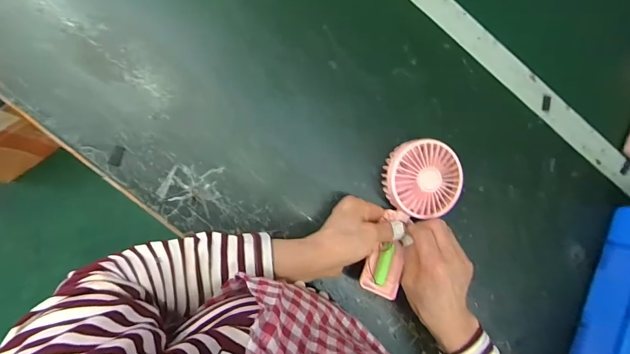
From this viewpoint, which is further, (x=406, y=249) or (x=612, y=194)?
(x=612, y=194)

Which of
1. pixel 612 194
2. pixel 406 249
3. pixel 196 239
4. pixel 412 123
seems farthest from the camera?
pixel 612 194

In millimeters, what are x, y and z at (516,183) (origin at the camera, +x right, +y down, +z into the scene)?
(268, 8, 496)

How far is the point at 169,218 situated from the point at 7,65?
23.5cm

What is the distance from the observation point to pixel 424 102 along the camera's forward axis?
1.568 ft

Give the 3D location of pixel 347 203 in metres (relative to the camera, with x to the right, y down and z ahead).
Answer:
(0.035, 0.028, 0.399)

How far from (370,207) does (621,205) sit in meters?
0.391

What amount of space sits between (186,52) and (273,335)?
0.334 m

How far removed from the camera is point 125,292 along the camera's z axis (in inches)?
11.88

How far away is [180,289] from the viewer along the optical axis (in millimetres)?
345

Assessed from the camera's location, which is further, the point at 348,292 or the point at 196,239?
the point at 348,292

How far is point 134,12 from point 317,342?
0.410m

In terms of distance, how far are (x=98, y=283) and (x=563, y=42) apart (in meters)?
0.845

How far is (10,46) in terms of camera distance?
1.303 feet

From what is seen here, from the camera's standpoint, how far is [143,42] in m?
0.430

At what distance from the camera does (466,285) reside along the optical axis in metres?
0.394

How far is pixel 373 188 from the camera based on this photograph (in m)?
0.459

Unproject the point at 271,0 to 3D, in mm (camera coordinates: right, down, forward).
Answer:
(-53, -216, 455)

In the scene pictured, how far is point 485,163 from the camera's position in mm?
477

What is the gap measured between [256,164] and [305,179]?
0.062 metres

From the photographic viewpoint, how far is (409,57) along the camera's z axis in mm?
477

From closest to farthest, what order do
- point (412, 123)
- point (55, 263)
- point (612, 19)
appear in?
point (412, 123) → point (612, 19) → point (55, 263)

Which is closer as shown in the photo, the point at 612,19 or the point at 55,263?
the point at 612,19
